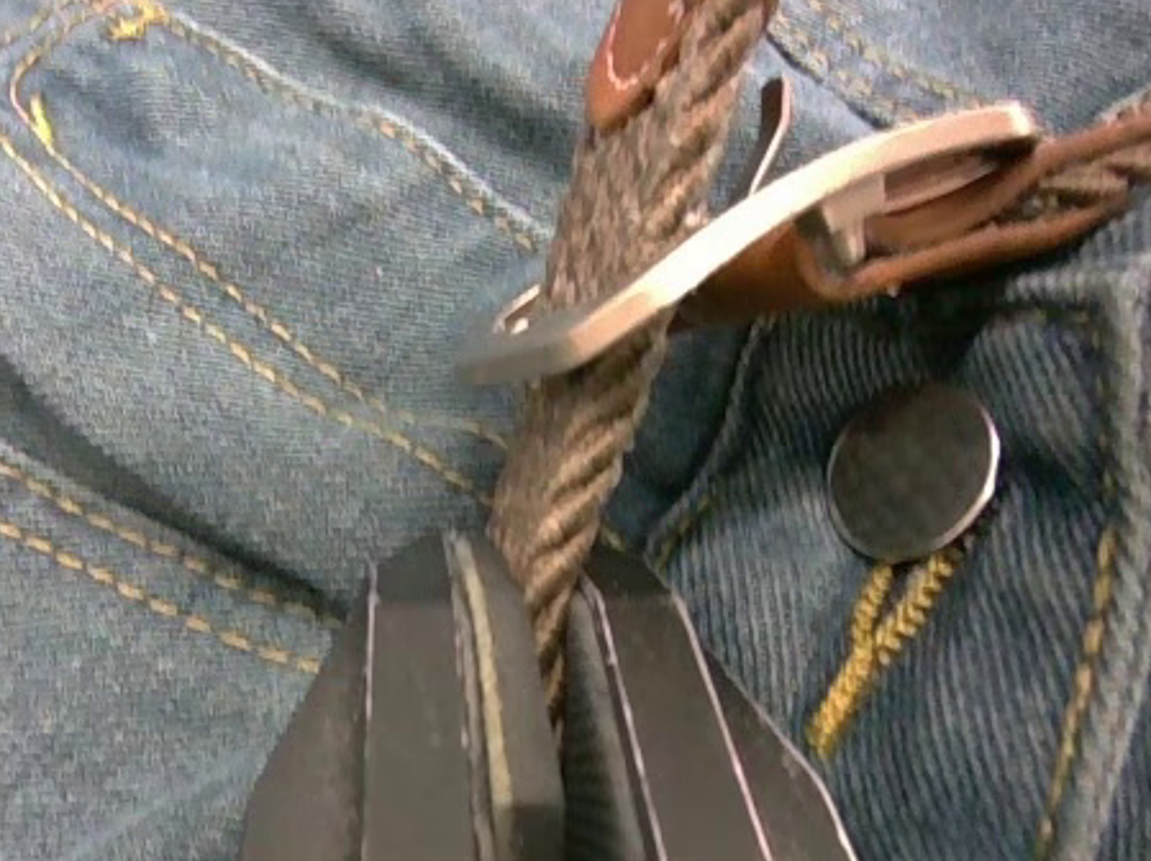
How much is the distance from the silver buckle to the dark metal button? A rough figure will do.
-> 3 cm
